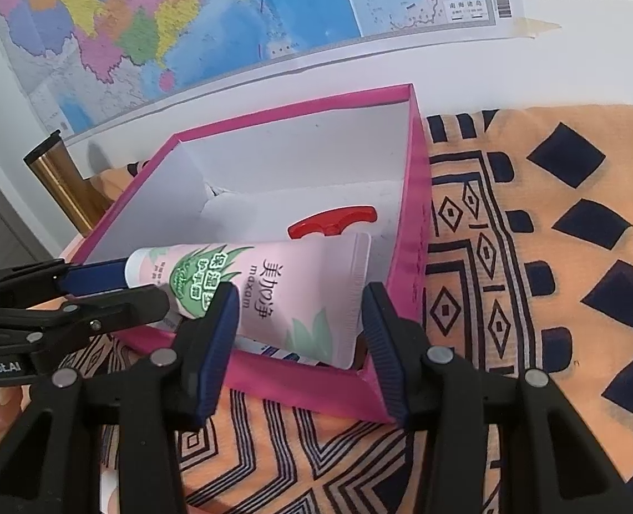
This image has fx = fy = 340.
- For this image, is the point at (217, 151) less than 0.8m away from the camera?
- yes
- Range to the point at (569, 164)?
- Looks like 0.25m.
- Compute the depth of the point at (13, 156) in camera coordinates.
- Looks like 0.79m.
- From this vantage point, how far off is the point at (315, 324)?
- Its depth is about 0.12m.
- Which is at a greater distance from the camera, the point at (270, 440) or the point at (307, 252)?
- Farther: the point at (270, 440)
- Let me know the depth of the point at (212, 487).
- 0.20m, roughly.
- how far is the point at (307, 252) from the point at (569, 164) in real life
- They're about 0.28m apart.
